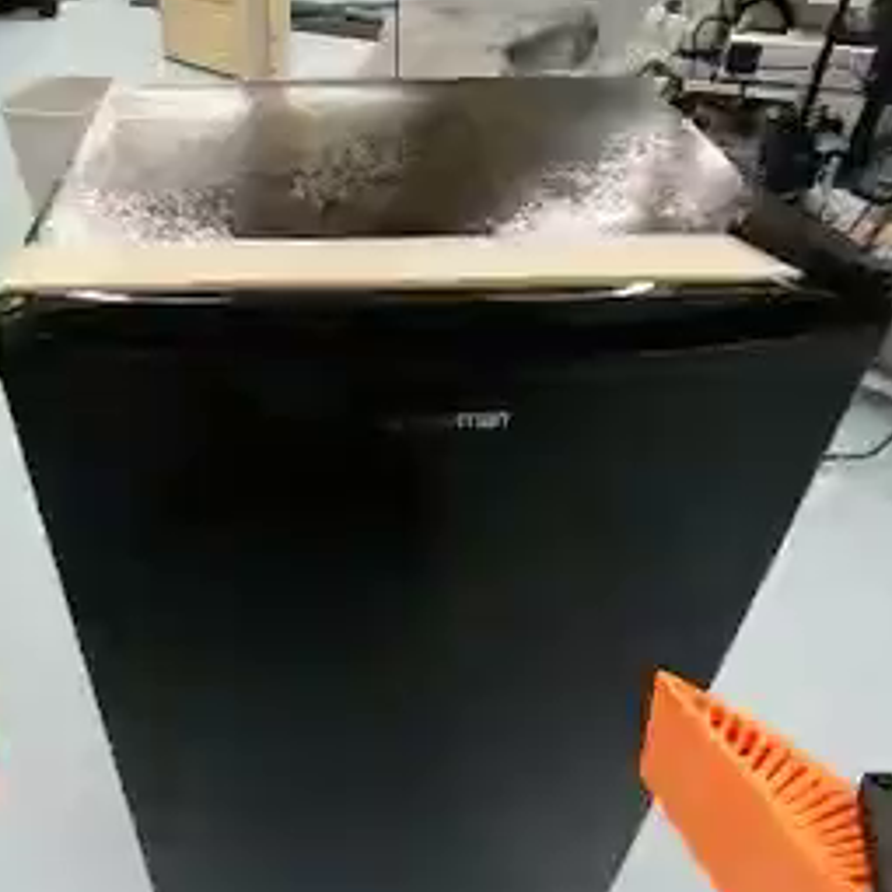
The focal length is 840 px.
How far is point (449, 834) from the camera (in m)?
0.76
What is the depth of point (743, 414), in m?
0.47
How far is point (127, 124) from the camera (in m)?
0.64
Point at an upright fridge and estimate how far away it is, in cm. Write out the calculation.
Pixel: (397, 627)
Edges: (43, 519), (792, 519)
Size in the image = 792 − 43 = 749 px
Real size ≈ 45.9 cm
Depth = focal length × real size / size in the image = 840 × 45.9 / 749 = 51.5 cm
